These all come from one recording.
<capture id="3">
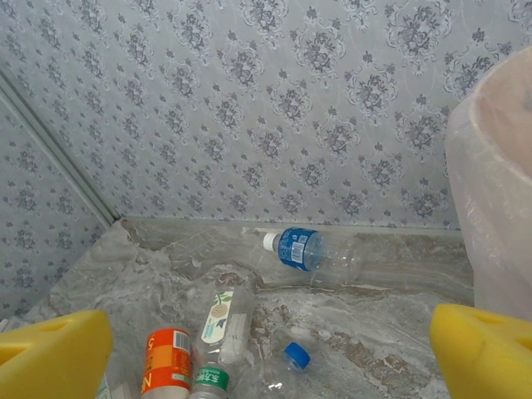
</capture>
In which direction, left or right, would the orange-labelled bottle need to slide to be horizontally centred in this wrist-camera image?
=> right
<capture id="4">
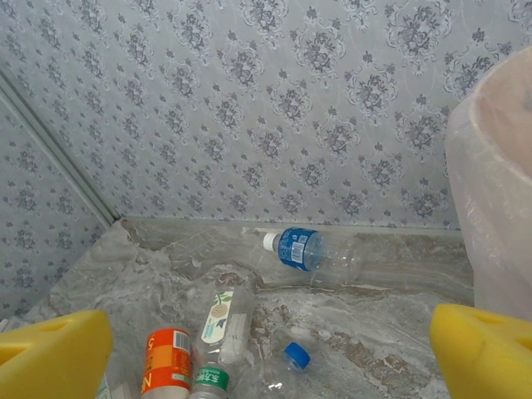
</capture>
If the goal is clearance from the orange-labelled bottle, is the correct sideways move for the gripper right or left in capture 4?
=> right
